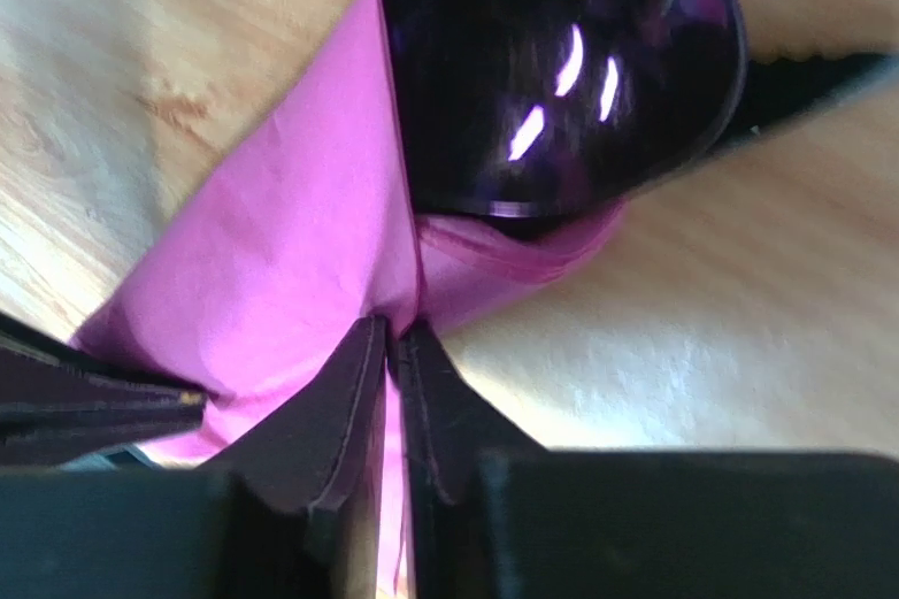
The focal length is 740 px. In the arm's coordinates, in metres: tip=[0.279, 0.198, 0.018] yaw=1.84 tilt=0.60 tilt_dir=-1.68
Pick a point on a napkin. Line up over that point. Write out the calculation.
Napkin: pixel (297, 250)
Going straight down, the gripper lands at: (407, 317)
Offset right in the picture ≈ -0.018 m
Offset up in the picture ≈ 0.018 m
Picture right, in the arm's axes = (cos(yaw), sin(yaw)) = (cos(1.84), sin(1.84)) = (-0.266, 0.964)
Picture up, in the arm's axes = (-sin(yaw), cos(yaw)) = (-0.964, -0.266)
Move = offset right · picture right + offset up · picture up = -0.018 · (-0.266, 0.964) + 0.018 · (-0.964, -0.266) = (-0.013, -0.022) m
New position = tip + move = (0.279, 0.198) + (-0.013, -0.022) = (0.266, 0.176) m
Distance to move = √((-0.013)² + (-0.022)²) = 0.026 m
Lined up before moving (within 0.02 m)? 0.026 ≥ 0.02, so no
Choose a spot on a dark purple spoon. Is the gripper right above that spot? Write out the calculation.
Dark purple spoon: pixel (563, 8)
Going straight down, the gripper lands at: (407, 317)
Offset right in the picture ≈ 0.027 m
Offset up in the picture ≈ 0.073 m
Picture right, in the arm's axes = (cos(yaw), sin(yaw)) = (cos(1.84), sin(1.84)) = (-0.266, 0.964)
Picture up, in the arm's axes = (-sin(yaw), cos(yaw)) = (-0.964, -0.266)
Move = offset right · picture right + offset up · picture up = 0.027 · (-0.266, 0.964) + 0.073 · (-0.964, -0.266) = (-0.078, 0.007) m
New position = tip + move = (0.279, 0.198) + (-0.078, 0.007) = (0.201, 0.205) m
Distance to move = √((-0.078)² + 0.007²) = 0.078 m
Lined up (within 0.02 m)? 0.078 ≥ 0.02, so no
